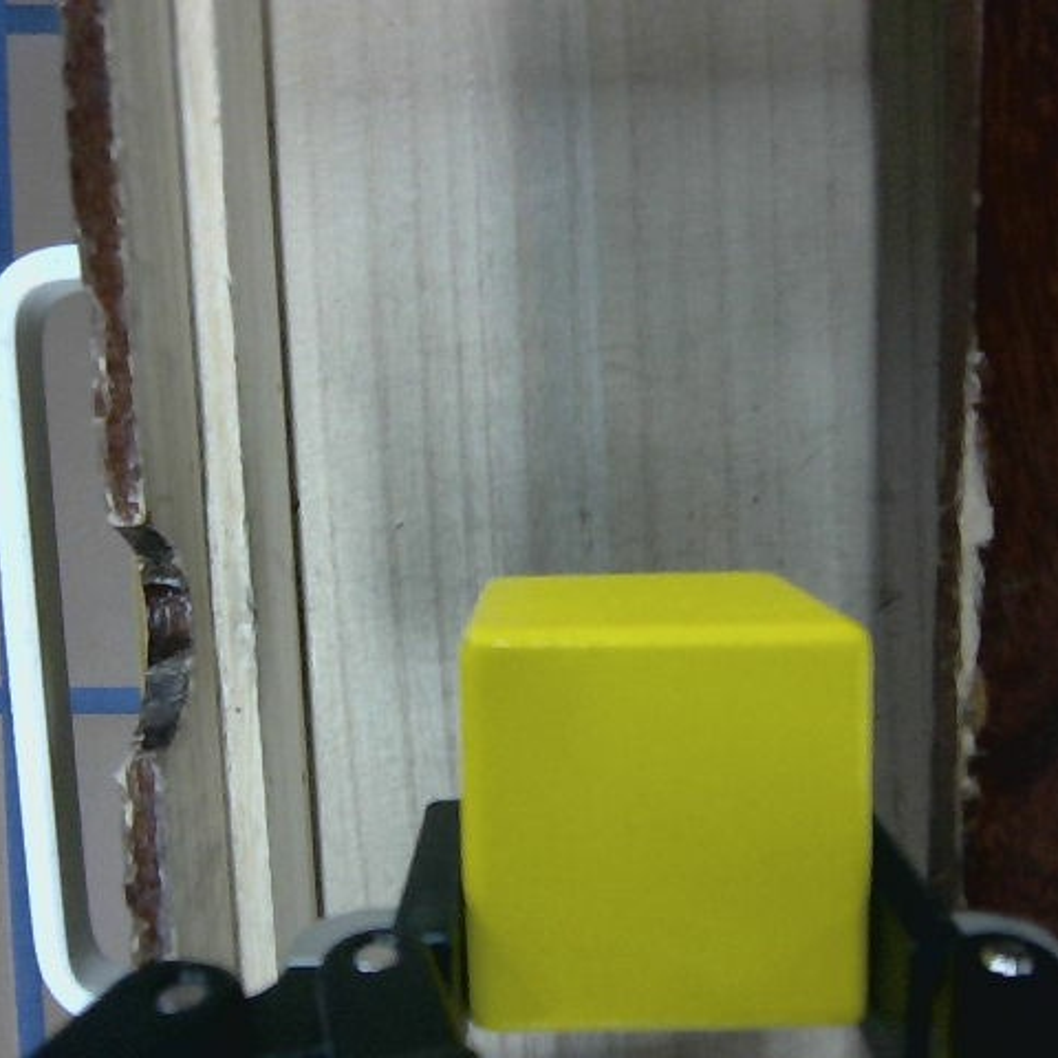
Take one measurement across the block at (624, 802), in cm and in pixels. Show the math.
Actual size ≈ 5.0 cm
Edge pixels: (463, 802), (869, 802)
Apparent size = 869 - 463 = 406 px
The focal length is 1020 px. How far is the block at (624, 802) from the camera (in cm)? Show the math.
Distance from the camera = focal length × actual size / apparent size = 1020 × 5.0 / 406 = 12.6 cm
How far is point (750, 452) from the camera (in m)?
0.253
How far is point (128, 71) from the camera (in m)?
0.182
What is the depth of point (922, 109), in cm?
24.9
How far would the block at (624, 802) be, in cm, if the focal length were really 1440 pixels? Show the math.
Distance from the camera = focal length × actual size / apparent size = 1440 × 5.0 / 406 = 17.7 cm
